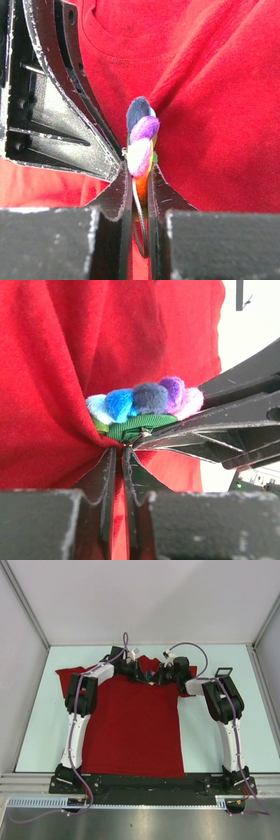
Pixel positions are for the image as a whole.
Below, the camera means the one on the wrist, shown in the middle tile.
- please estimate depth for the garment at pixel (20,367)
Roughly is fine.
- 10 centimetres.
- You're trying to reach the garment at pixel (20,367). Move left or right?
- Left.
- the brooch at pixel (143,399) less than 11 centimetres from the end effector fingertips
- Yes.
